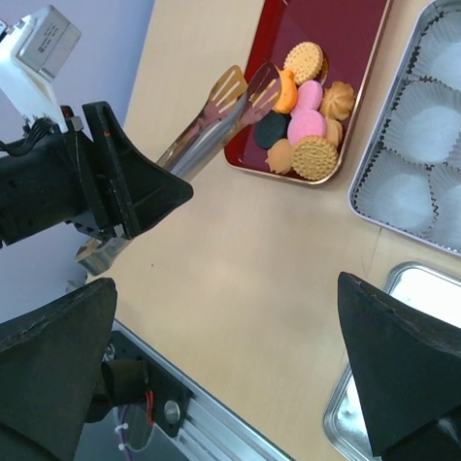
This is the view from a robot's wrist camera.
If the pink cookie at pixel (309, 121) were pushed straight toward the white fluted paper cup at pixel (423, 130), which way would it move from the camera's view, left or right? right
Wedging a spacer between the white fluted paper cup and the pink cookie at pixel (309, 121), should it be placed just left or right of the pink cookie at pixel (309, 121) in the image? right
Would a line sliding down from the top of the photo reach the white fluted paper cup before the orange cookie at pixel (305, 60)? no
